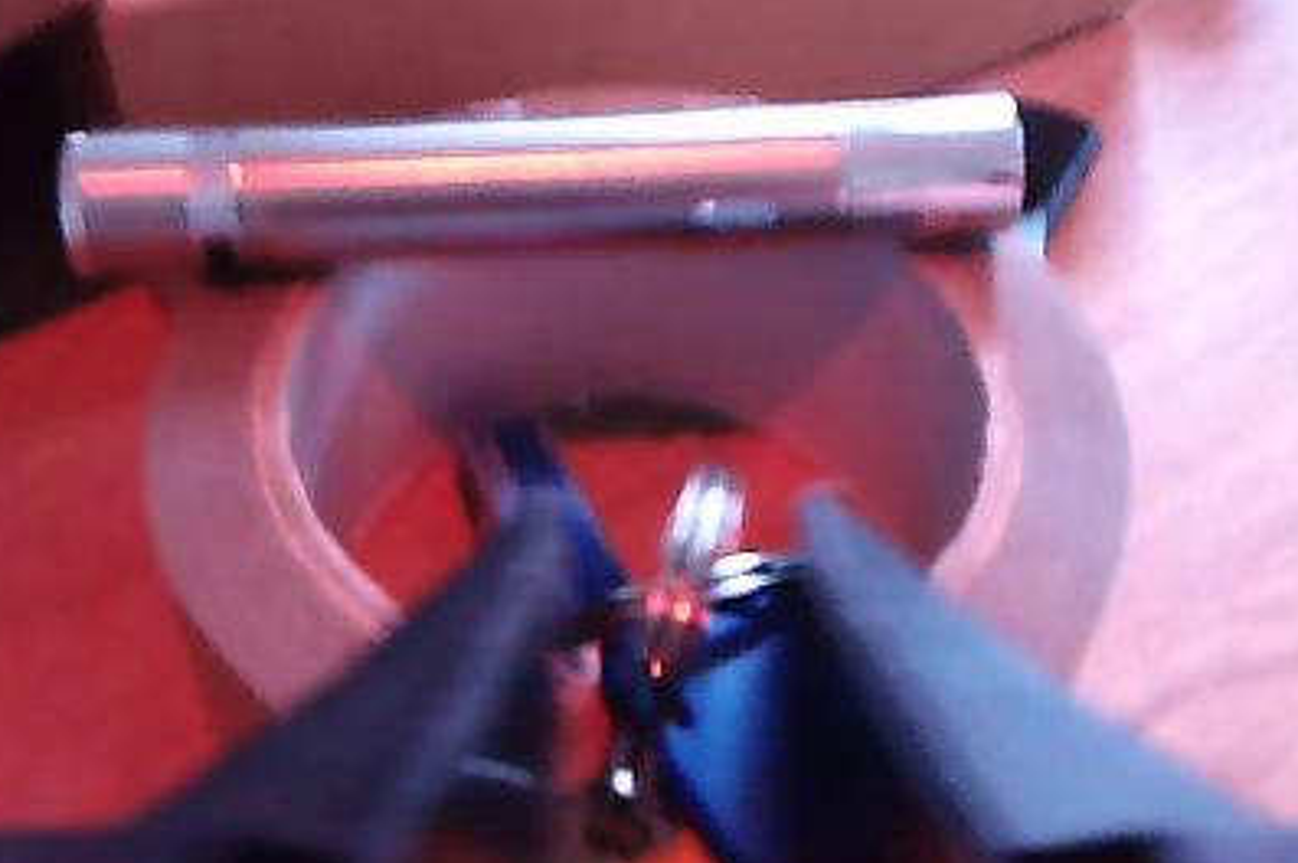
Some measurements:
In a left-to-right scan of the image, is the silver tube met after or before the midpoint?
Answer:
After.
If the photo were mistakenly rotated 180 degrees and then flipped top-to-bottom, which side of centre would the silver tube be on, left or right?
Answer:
Left.
